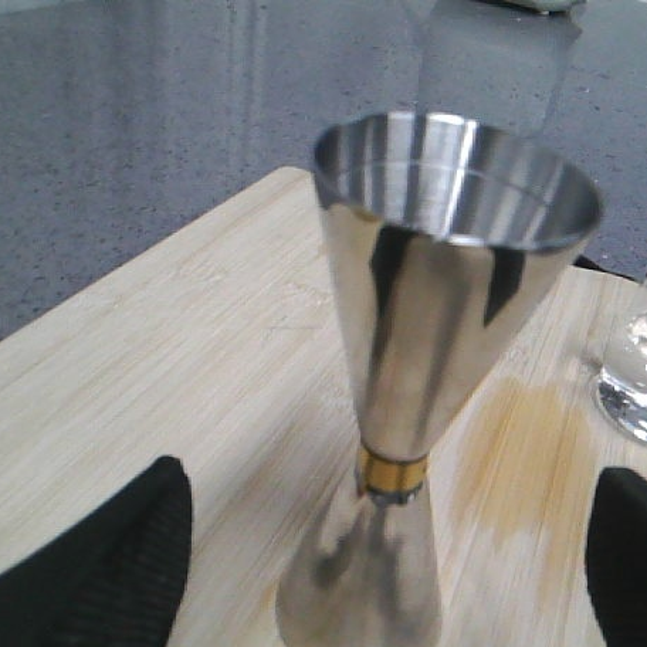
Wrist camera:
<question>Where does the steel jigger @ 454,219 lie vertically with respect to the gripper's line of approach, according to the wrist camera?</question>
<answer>4.3 cm up.</answer>
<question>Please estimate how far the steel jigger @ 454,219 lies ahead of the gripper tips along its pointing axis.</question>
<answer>2.6 cm.</answer>
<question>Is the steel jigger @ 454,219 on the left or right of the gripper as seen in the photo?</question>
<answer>Right.</answer>
